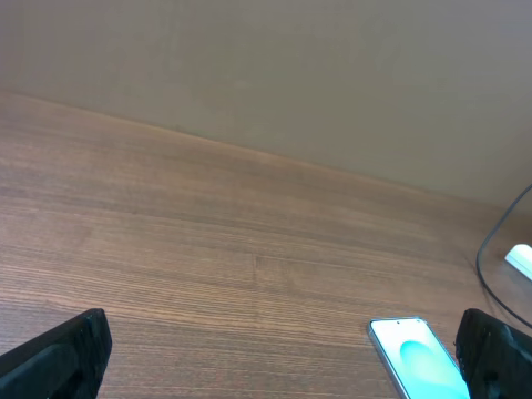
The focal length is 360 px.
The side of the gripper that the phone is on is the right.
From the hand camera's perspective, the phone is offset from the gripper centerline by 19.7cm down.
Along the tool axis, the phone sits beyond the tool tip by 14.9cm.
